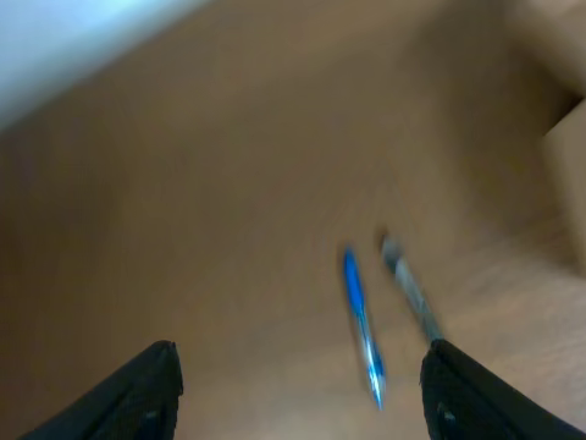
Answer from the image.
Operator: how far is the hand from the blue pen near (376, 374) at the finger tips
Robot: Roughly 291 millimeters.
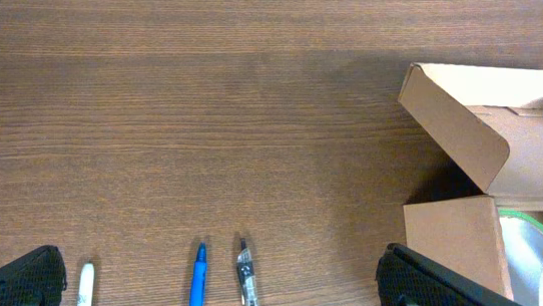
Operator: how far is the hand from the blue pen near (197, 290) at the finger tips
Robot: Roughly 206 millimeters.
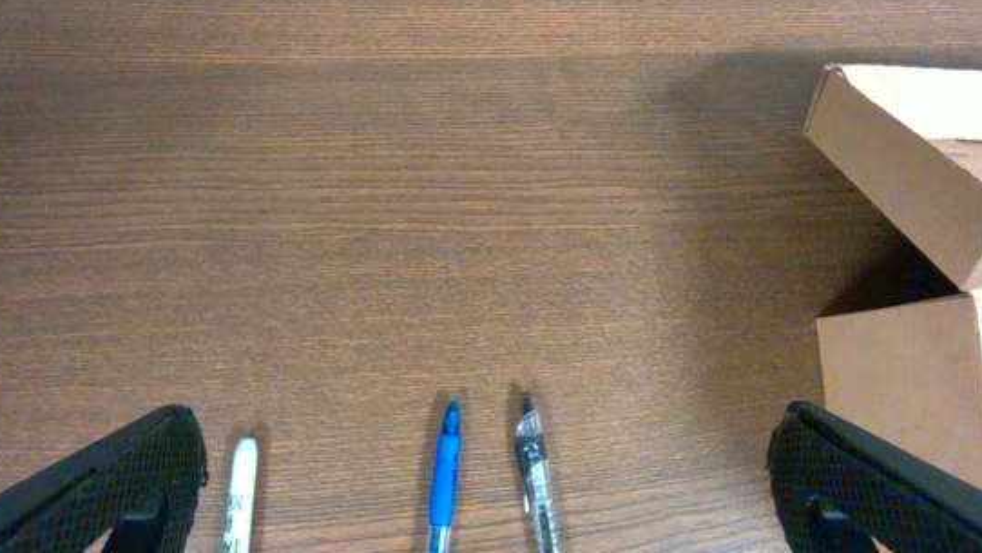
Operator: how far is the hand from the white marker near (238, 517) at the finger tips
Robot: Roughly 238 millimeters.
